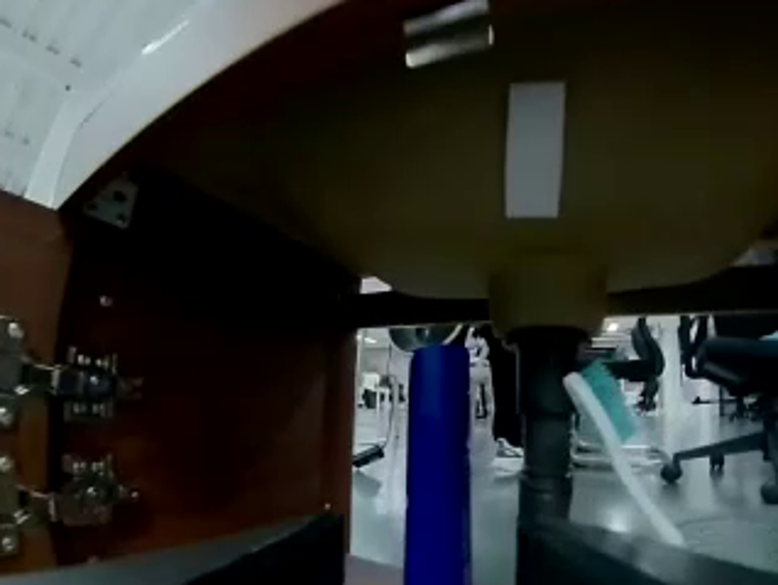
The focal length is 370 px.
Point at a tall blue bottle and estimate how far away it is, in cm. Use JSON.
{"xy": [436, 527], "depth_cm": 14.2}
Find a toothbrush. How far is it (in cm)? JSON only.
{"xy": [612, 439], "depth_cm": 12.3}
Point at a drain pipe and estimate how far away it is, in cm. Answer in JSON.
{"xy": [546, 429], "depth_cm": 21.6}
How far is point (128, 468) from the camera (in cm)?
22.3
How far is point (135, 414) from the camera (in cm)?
23.4
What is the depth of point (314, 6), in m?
0.080
